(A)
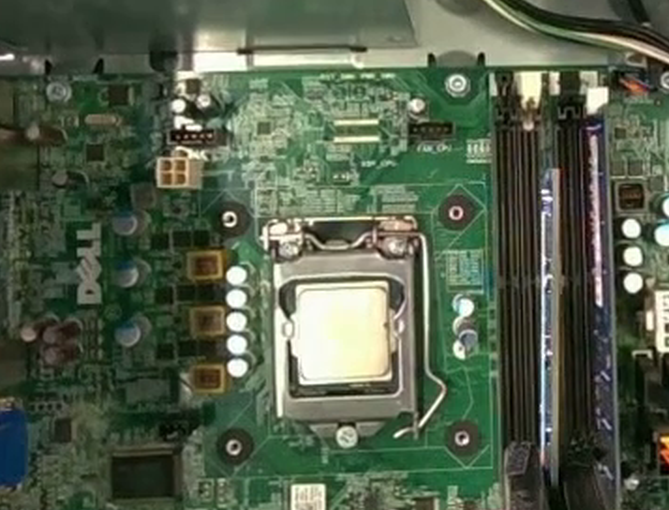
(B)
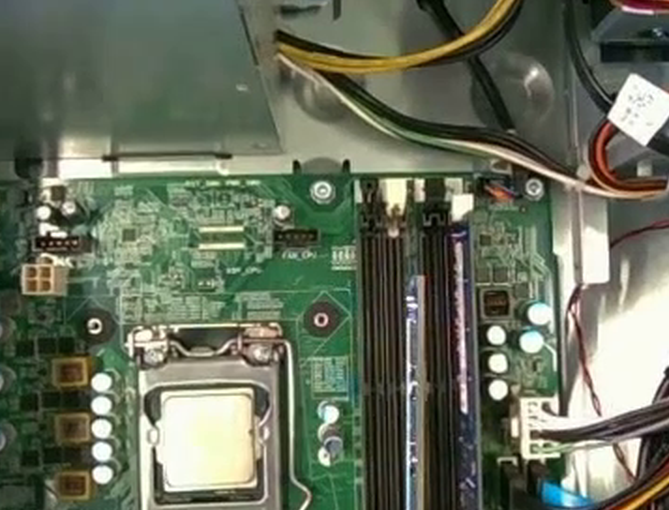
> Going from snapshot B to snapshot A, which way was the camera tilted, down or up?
down
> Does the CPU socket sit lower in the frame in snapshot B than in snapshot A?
yes
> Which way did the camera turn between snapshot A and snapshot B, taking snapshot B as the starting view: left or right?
left
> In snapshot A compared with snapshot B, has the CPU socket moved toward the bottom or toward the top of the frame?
toward the top
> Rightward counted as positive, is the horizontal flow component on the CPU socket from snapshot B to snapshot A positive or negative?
positive
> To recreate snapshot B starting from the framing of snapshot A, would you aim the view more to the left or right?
right
